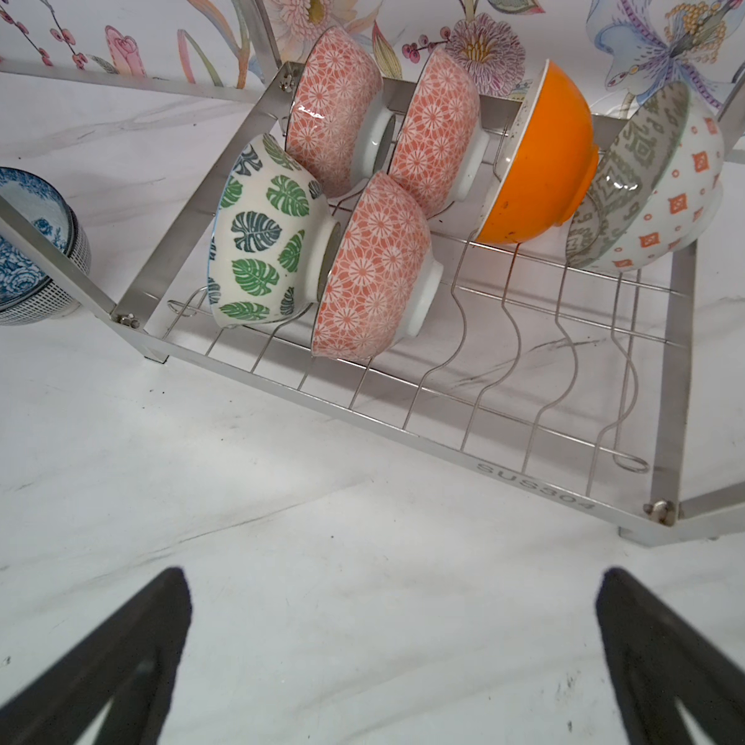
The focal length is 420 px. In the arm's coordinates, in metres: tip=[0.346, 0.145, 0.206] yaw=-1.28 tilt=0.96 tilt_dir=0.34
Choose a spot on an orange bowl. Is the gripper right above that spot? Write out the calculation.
Orange bowl: pixel (543, 162)
Where the gripper would land: (413, 596)
Offset right in the image ~ 0.084 m
Offset up in the image ~ 0.216 m
Image right, in the arm's axes = (cos(yaw), sin(yaw)) = (cos(-1.28), sin(-1.28)) = (0.287, -0.958)
Image up, in the arm's axes = (-sin(yaw), cos(yaw)) = (0.958, 0.287)
Move = offset right * image right + offset up * image up = 0.084 * (0.287, -0.958) + 0.216 * (0.958, 0.287) = (0.231, -0.018) m
New position = tip + move = (0.346, 0.145) + (0.231, -0.018) = (0.577, 0.127) m
Length of the move = sqrt(0.231**2 + (-0.018)**2) = 0.232 m
Lined up (within 0.02 m)? 0.232 >= 0.02, so no
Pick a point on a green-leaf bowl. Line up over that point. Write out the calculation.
Green-leaf bowl: pixel (261, 238)
Where the gripper would land: (413, 596)
Offset right in the image ~ -0.079 m
Offset up in the image ~ 0.164 m
Image right, in the arm's axes = (cos(yaw), sin(yaw)) = (cos(-1.28), sin(-1.28)) = (0.287, -0.958)
Image up, in the arm's axes = (-sin(yaw), cos(yaw)) = (0.958, 0.287)
Move = offset right * image right + offset up * image up = -0.079 * (0.287, -0.958) + 0.164 * (0.958, 0.287) = (0.134, 0.123) m
New position = tip + move = (0.346, 0.145) + (0.134, 0.123) = (0.480, 0.268) m
Length of the move = sqrt(0.134**2 + 0.123**2) = 0.182 m
Lined up to begin with (within 0.02 m)? 0.182 >= 0.02, so no
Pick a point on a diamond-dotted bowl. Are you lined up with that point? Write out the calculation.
Diamond-dotted bowl: pixel (660, 193)
Where the gripper would land: (413, 596)
Offset right in the image ~ 0.142 m
Offset up in the image ~ 0.186 m
Image right, in the arm's axes = (cos(yaw), sin(yaw)) = (cos(-1.28), sin(-1.28)) = (0.287, -0.958)
Image up, in the arm's axes = (-sin(yaw), cos(yaw)) = (0.958, 0.287)
Move = offset right * image right + offset up * image up = 0.142 * (0.287, -0.958) + 0.186 * (0.958, 0.287) = (0.219, -0.083) m
New position = tip + move = (0.346, 0.145) + (0.219, -0.083) = (0.565, 0.062) m
Length of the move = sqrt(0.219**2 + (-0.083)**2) = 0.234 m
Lined up (within 0.02 m)? 0.234 >= 0.02, so no
